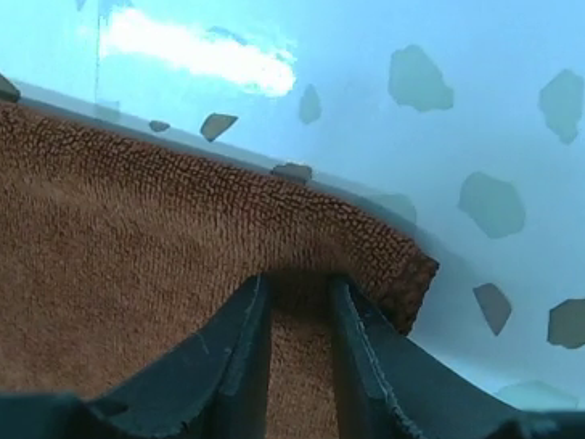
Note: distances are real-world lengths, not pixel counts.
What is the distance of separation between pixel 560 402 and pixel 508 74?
7.9 centimetres

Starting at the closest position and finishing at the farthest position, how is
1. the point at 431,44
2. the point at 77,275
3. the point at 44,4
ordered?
the point at 431,44
the point at 44,4
the point at 77,275

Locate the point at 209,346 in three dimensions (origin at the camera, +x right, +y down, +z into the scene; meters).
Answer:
(-0.013, 0.020, 0.099)

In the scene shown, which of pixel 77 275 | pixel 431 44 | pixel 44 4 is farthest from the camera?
pixel 77 275

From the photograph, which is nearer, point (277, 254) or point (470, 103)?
point (470, 103)

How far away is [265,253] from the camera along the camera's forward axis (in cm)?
14.8

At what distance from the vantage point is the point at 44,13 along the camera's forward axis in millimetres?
145

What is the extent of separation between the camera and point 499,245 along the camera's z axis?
0.442 feet

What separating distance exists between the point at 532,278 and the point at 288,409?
7.2cm

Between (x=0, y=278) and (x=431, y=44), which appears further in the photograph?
(x=0, y=278)

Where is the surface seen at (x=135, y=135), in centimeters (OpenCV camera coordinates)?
(-3.7, -2.0, 15.2)

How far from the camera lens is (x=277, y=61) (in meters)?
0.13

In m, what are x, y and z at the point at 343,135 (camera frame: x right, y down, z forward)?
(0.011, -0.018, 0.135)

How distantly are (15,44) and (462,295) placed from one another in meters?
0.12

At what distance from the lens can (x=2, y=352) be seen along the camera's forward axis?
0.20 metres

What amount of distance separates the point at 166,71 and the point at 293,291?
2.30 inches

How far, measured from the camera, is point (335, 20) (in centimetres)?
12.4

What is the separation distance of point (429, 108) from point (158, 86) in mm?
61

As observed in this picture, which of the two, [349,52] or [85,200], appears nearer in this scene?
[349,52]

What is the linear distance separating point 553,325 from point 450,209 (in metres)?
0.04

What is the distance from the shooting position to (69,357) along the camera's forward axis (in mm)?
189

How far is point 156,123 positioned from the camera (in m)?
0.15

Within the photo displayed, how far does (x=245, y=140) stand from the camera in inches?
5.63
